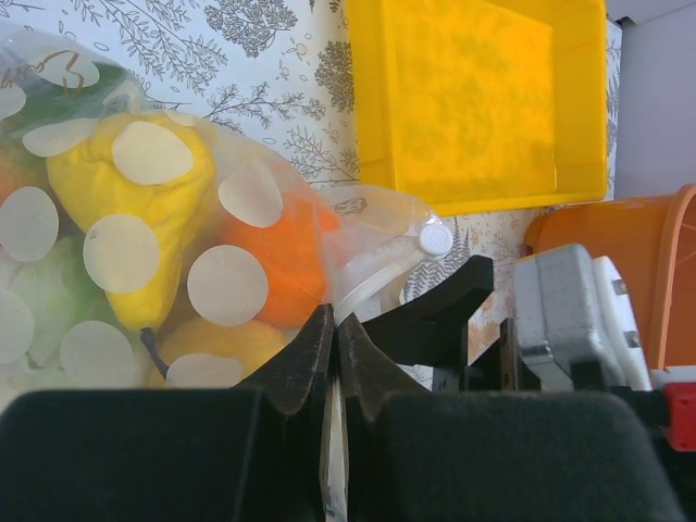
From the viewpoint of this photo, the point at 202,257 is 159 mm away.
From the viewpoint of this photo, the point at 654,285 is 404 mm away.
From the viewpoint of this photo, the point at 423,361 is 259 mm away.
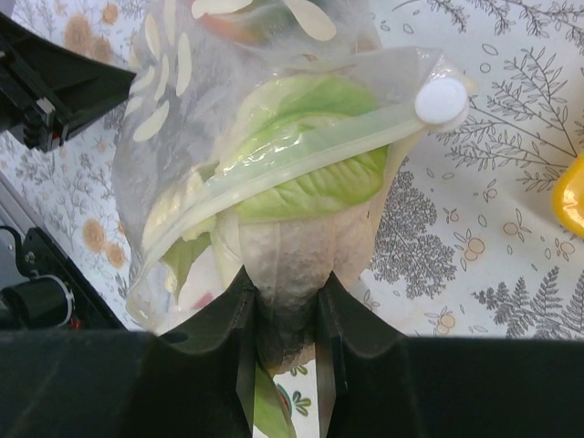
From the viewpoint of this photo, the point at 379,277 is 281 mm away.
From the viewpoint of this photo, the point at 259,406 is 126 mm away.
From the viewpoint of this photo, the point at 546,172 is 226 mm away.
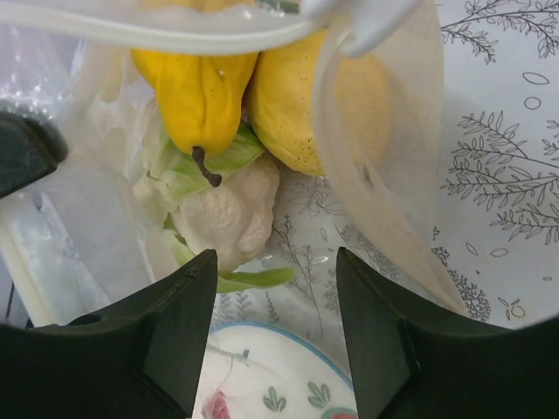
From the viewpoint of this photo, the point at 441,52 is 182 mm away.
From the viewpoint of this photo, the point at 329,393 is 222 mm away.
From the viewpoint of this photo, the point at 472,18 is 173 mm away.
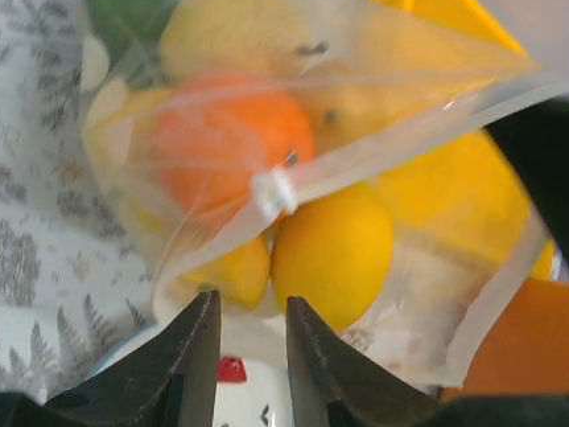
From the viewpoint of this photo, the point at 12,54 is 314 mm away.
From the viewpoint of this photo, the point at 235,69 is 247 mm away.
From the viewpoint of this photo, the point at 41,11 is 325 mm away.
